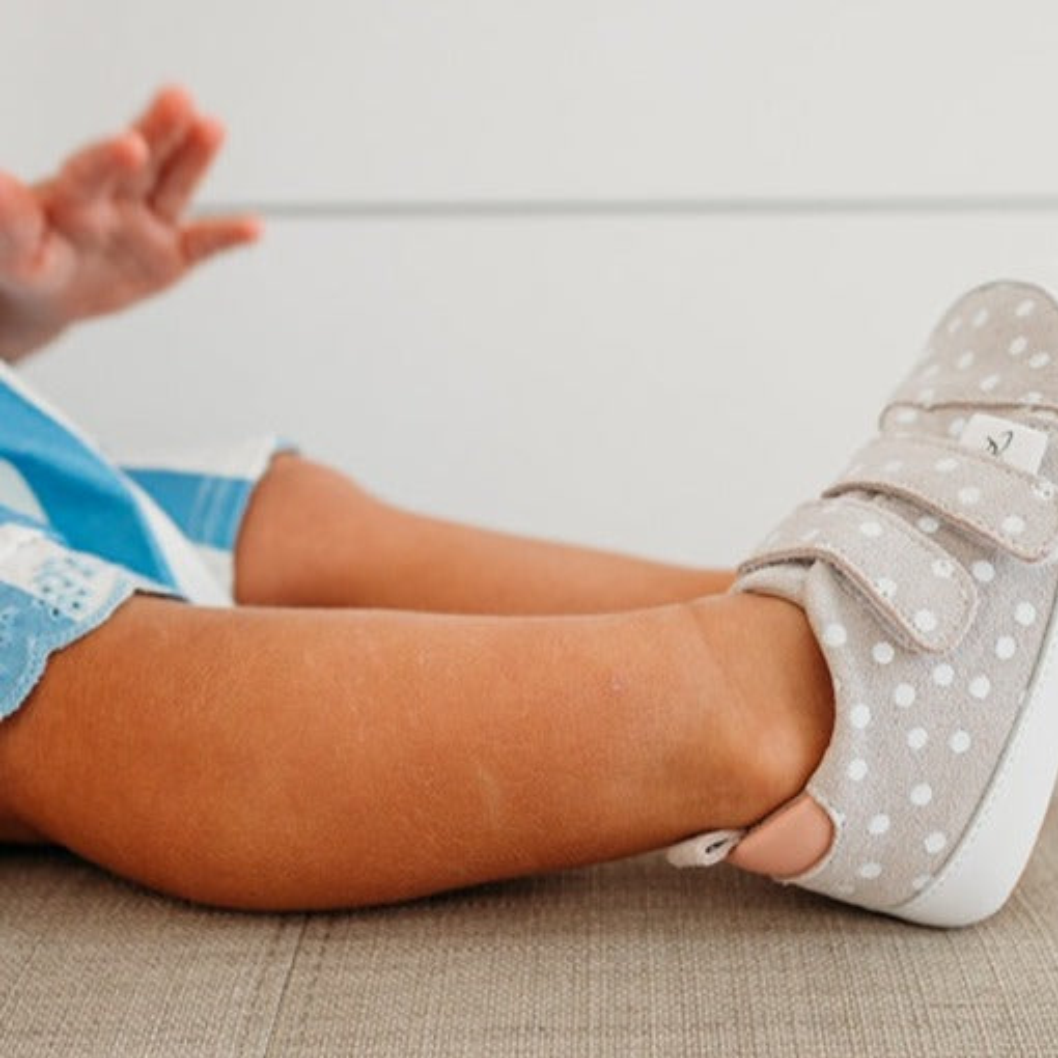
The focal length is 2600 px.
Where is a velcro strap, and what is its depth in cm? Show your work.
Location: (880, 567)
Edges: (787, 517), (971, 619)
Apparent span = √((971 − 787)² + (619 − 517)²) = 210 px
True span ≈ 3.9 cm
Distance from the camera = focal length × true span / apparent span = 2600 × 3.9 / 210 = 48.3 cm
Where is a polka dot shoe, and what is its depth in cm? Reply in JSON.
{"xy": [961, 600], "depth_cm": 47.5}
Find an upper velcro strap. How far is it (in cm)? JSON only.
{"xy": [967, 492], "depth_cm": 48.5}
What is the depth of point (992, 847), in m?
0.48
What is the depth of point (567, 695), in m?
0.47
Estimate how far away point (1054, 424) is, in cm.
49.8
